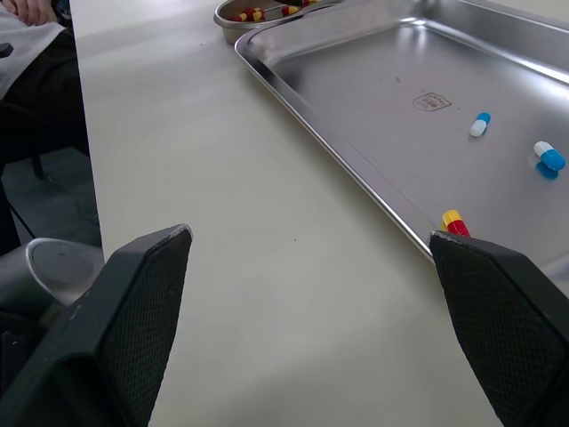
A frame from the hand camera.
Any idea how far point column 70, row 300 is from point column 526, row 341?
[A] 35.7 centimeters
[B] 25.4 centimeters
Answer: A
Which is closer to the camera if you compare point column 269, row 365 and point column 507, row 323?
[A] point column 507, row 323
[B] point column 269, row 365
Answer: A
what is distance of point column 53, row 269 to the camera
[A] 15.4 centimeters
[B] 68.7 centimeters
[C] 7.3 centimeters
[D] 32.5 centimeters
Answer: D
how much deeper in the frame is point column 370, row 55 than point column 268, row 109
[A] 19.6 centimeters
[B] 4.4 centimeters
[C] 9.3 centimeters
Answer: B
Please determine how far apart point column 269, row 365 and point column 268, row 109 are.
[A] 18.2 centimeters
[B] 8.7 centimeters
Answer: A
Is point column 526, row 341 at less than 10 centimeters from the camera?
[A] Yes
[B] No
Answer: A
